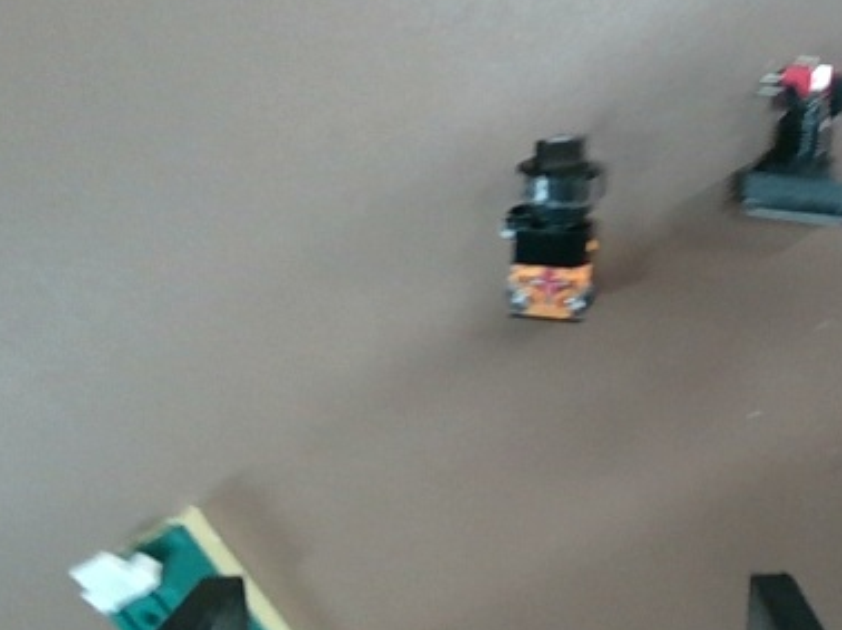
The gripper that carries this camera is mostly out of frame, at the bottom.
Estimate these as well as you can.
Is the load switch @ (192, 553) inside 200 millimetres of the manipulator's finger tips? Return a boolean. false
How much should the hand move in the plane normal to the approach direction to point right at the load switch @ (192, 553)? left by 168 millimetres, down by 105 millimetres
